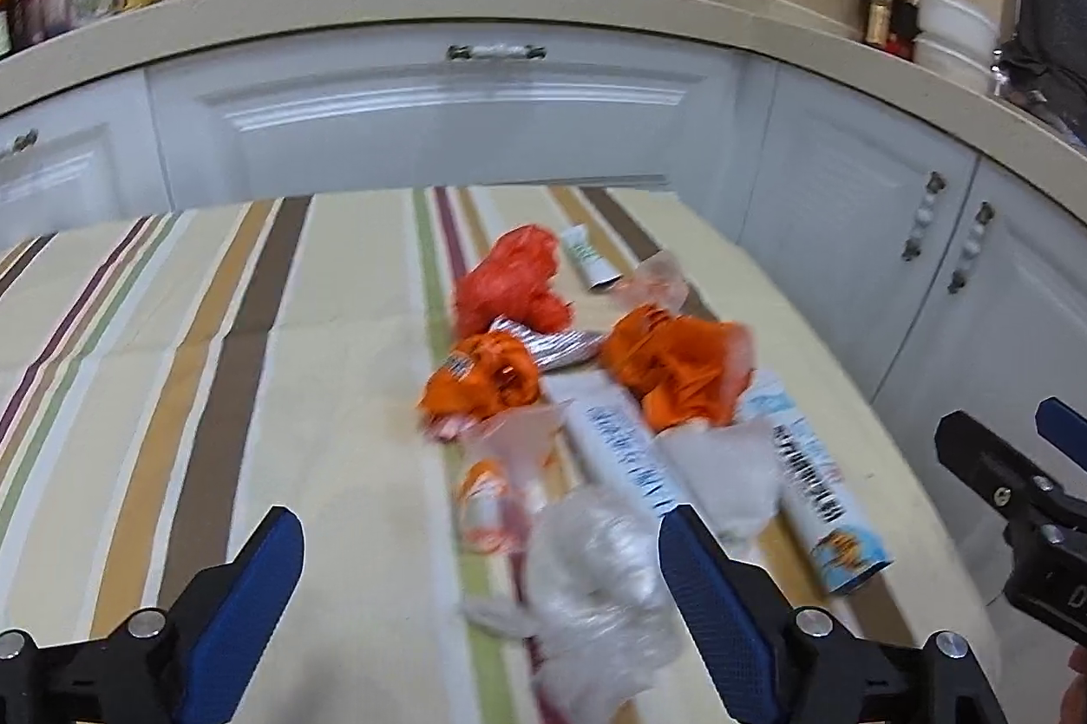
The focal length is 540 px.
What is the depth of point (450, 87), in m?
0.56
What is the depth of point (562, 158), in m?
0.67
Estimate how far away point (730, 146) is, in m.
0.74
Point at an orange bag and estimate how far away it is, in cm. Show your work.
Location: (687, 368)
Edge pixels: (661, 429), (686, 316)
Apparent size = sqrt((686 - 661)^2 + (429 - 316)^2) = 116 px
Actual size ≈ 5.3 cm
Depth = focal length * actual size / apparent size = 540 * 5.3 / 116 = 24.7 cm
